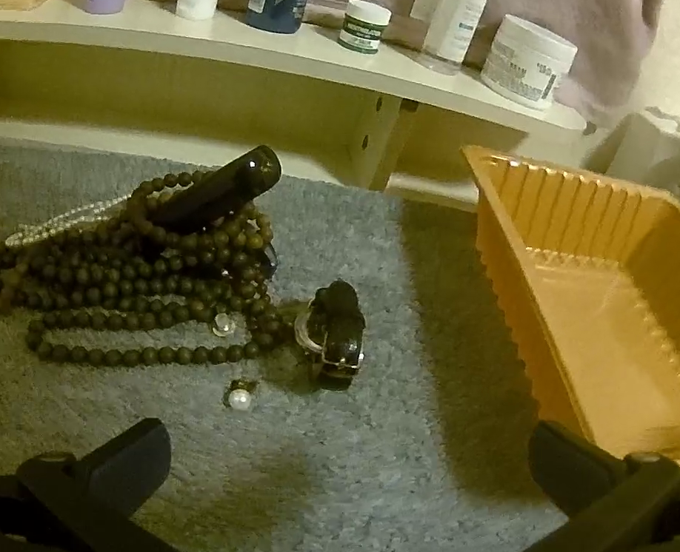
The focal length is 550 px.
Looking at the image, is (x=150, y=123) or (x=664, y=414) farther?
(x=150, y=123)

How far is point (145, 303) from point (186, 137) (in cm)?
20.0

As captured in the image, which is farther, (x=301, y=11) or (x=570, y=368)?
(x=301, y=11)

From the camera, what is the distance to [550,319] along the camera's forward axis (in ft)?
0.842

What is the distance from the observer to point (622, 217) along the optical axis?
0.399 metres

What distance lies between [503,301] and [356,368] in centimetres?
11.2

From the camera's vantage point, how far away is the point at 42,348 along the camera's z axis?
21.7cm

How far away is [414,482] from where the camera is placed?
22.9 cm

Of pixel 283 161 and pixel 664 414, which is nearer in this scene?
pixel 664 414

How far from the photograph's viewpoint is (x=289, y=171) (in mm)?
419

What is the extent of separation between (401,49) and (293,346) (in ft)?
0.858

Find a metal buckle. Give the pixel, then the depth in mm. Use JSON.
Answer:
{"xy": [337, 340], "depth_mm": 234}

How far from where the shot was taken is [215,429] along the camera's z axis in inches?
8.76

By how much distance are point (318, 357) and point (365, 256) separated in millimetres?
107

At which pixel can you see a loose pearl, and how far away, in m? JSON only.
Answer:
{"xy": [238, 399], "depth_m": 0.231}

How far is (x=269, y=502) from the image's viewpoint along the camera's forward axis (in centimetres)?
20.4

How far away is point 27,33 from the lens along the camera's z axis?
284 millimetres

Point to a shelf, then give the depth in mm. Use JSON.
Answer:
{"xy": [218, 44], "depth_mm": 315}

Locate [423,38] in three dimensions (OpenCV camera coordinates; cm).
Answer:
(6.5, -18.8, 40.4)

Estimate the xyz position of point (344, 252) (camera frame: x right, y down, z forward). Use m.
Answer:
(0.003, -0.015, 0.343)
